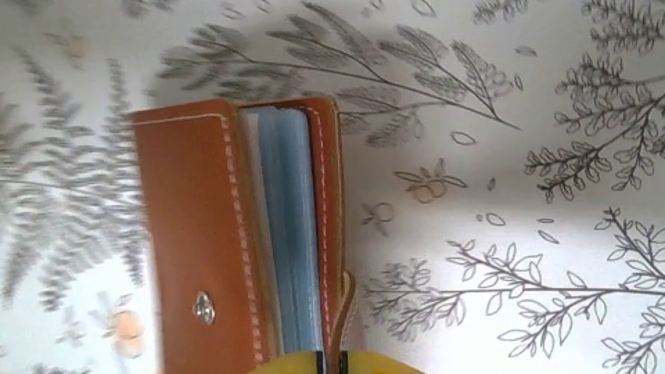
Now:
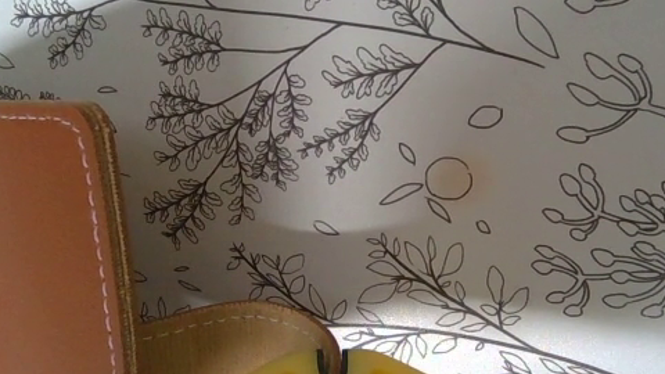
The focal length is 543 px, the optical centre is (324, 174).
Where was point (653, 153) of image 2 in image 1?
out of view
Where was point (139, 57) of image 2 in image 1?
[570, 29]
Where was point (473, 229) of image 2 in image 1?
out of view
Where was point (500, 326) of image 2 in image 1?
out of view
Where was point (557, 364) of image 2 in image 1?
out of view
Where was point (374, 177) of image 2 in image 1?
out of view
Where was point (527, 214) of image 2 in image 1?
out of view
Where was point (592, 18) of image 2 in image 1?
out of view
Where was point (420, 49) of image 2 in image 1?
out of view
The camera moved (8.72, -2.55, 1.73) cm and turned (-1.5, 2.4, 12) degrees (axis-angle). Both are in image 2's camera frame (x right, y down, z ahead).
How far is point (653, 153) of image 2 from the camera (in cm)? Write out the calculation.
Match in image 1: out of view, so can't triangulate
Estimated depth: about 9.6 cm
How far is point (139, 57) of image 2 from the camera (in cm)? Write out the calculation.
Match in image 1: (570, 29)
Lens distortion: small
Corrected for the turn = (570, 29) rotated by (1.5, -2.4, -12) degrees = (509, -29)
Shift in x = 509 - 139 = 370 px
Pixels from centre = 509 - 324 = 185 px
Depth = (focal length * move right - pixels from centre * move ahead) / shift = (543 * 8.72 - 185 * 1.73) / 370 = (4734.96 - 320.05) / 370 = 4414.91 / 370 = 11.9 cm
